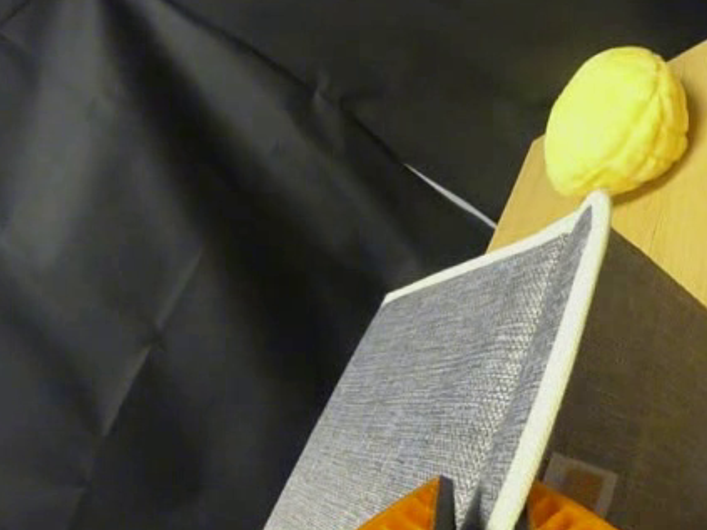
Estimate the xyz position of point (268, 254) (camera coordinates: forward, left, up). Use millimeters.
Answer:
(996, 157, 20)

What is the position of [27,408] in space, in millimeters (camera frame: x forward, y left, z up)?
(883, 644, -307)

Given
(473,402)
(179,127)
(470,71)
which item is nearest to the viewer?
(473,402)

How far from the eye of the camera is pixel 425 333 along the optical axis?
24.8 cm

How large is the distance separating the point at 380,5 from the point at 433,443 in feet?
2.83

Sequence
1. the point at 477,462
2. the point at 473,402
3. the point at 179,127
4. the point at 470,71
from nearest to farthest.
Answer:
the point at 477,462
the point at 473,402
the point at 470,71
the point at 179,127

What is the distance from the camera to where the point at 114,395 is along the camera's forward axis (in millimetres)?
929

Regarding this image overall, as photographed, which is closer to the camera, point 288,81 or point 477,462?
point 477,462

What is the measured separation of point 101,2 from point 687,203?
1.22m

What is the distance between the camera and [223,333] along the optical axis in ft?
3.13

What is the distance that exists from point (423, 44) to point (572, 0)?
0.944ft

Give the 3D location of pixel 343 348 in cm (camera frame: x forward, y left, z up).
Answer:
(98.7, 2.2, -17.3)

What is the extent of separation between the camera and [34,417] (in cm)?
88.3

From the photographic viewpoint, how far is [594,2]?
62.8cm

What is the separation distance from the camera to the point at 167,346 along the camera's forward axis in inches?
37.42

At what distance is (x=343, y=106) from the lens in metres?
1.05

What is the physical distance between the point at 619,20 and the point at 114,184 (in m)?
0.92

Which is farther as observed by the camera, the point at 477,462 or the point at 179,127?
the point at 179,127

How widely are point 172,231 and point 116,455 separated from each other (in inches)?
19.11

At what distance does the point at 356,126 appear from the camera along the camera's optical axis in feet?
3.45

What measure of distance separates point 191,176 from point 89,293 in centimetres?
31.5

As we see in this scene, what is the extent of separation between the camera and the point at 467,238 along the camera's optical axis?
3.473ft

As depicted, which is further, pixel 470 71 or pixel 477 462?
pixel 470 71
